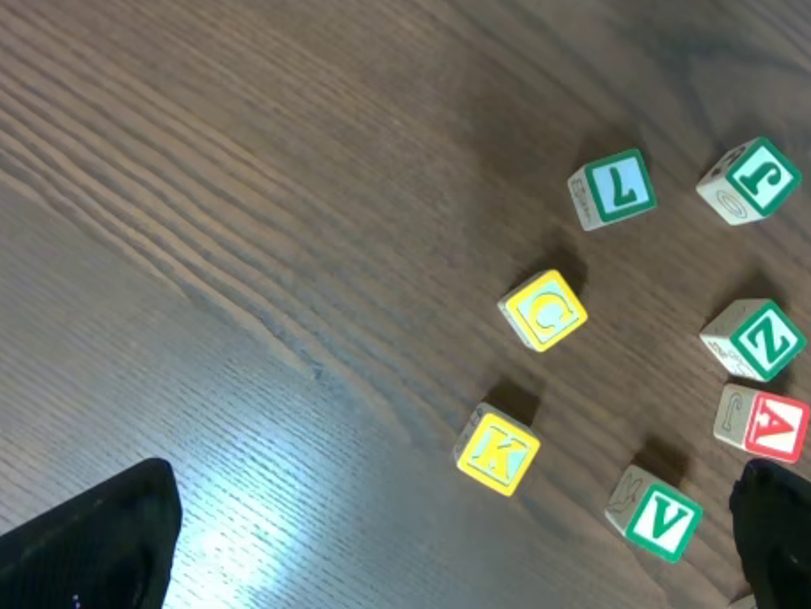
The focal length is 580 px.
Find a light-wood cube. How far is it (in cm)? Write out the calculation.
Position in the image: (753, 336)
Opposite edges: (726, 308), (780, 369)
Size in the image = √((780 − 726)² + (369 − 308)²) = 81 px
Real size ≈ 3.9 cm
Distance from the camera = focal length × real size ÷ size in the image = 580 × 3.9 ÷ 81 = 27.9 cm
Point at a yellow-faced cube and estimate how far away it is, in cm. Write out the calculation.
Position in the image: (543, 309)
Opposite edges: (523, 282), (562, 337)
Size in the image = √((562 − 523)² + (337 − 282)²) = 67 px
Real size ≈ 3.2 cm
Distance from the camera = focal length × real size ÷ size in the image = 580 × 3.2 ÷ 67 = 27.7 cm
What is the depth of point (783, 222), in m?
0.32
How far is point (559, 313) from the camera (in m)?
0.28
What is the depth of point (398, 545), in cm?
29.6
